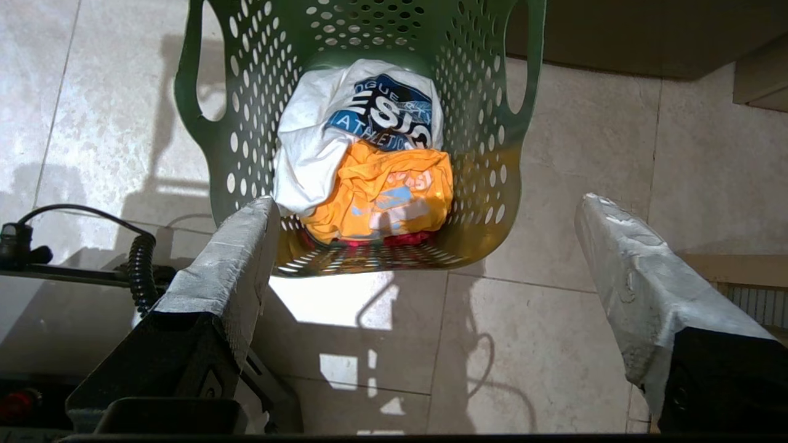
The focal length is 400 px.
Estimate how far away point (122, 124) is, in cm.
63.7
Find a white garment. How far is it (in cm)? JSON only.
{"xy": [310, 152], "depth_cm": 47.7}
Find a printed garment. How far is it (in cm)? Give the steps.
Position in the image: (389, 200)
Opposite edges: (373, 147), (378, 238)
Span in pixels = sqrt((378 - 373)**2 + (238 - 147)**2) = 91 px
True span ~ 12.0 cm
Distance = focal length * true span / span in pixels = 400 * 12.0 / 91 = 52.7 cm
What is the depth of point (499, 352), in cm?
65.4
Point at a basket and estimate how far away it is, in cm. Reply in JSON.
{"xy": [291, 37], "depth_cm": 55.2}
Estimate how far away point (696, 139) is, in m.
0.688
